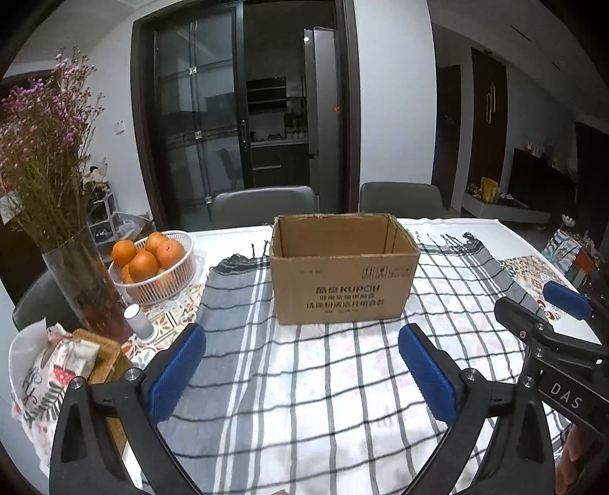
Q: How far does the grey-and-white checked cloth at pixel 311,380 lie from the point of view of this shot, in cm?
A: 31.8 cm
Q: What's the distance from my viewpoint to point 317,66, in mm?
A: 1246 mm
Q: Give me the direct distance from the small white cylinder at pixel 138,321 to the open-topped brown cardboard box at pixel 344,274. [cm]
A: 37.8 cm
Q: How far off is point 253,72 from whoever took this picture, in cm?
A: 249.0 cm
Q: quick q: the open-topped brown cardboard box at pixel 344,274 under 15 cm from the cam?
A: No
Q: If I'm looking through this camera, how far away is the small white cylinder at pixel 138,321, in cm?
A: 34.7 cm
